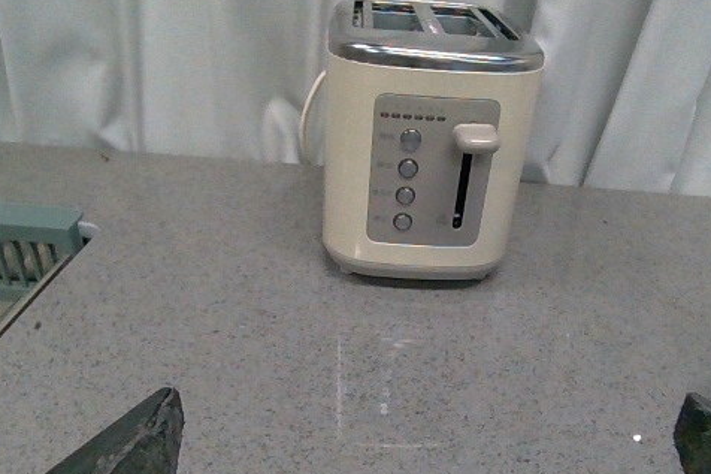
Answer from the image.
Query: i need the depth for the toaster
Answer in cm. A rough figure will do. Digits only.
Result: 39
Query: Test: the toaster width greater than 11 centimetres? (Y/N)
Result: Y
